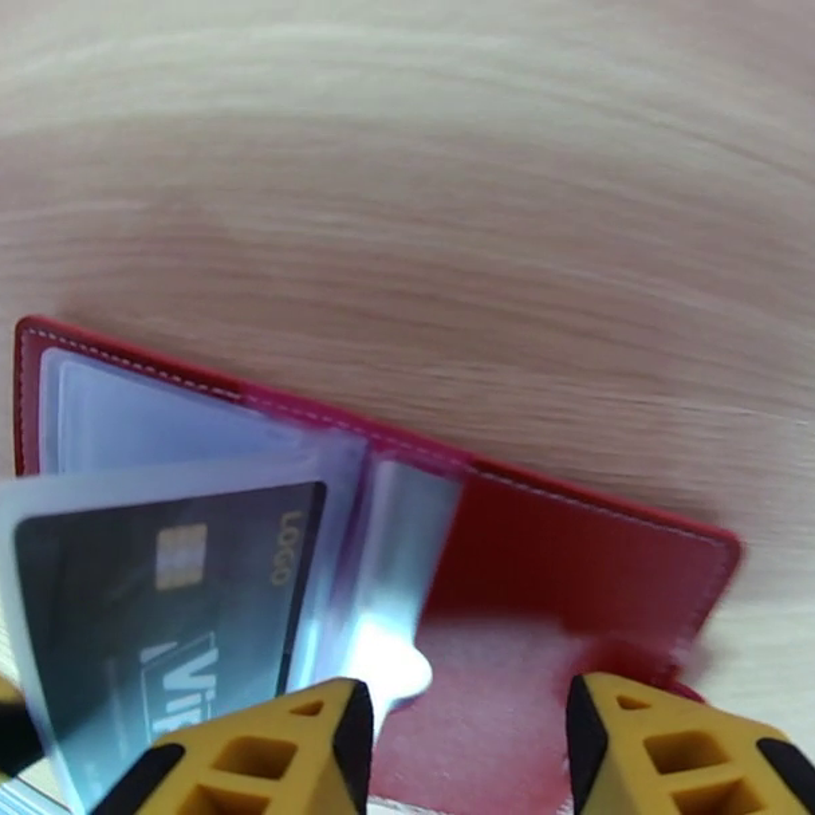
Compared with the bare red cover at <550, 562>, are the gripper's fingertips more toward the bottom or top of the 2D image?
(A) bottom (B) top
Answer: (A) bottom
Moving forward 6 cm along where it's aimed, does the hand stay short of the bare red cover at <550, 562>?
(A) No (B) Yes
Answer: (A) No
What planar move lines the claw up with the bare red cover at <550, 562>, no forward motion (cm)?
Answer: Right by 1.5 cm, up by 1.2 cm
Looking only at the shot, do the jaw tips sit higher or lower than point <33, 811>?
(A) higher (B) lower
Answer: (A) higher
